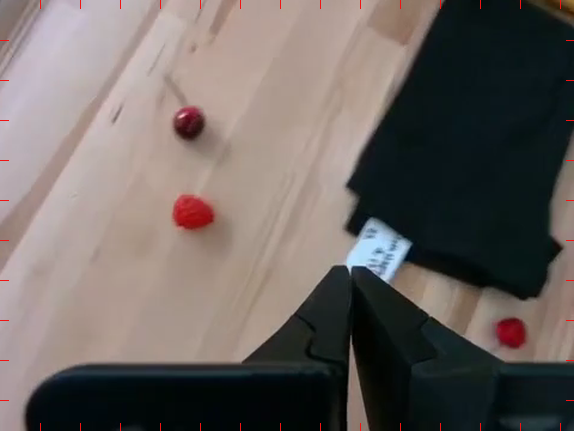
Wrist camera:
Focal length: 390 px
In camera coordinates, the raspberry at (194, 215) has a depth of 25.7 cm.
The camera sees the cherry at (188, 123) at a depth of 26.6 cm.
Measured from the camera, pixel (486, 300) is 28.1 cm away.
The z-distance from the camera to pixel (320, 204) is 28.0 cm.
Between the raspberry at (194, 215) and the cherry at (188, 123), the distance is 6.3 cm.
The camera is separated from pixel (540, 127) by 29.3 cm.
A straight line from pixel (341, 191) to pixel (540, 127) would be 17.2 cm long.
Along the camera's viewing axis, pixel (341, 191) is 28.3 cm out.
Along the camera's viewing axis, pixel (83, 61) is 28.0 cm out.
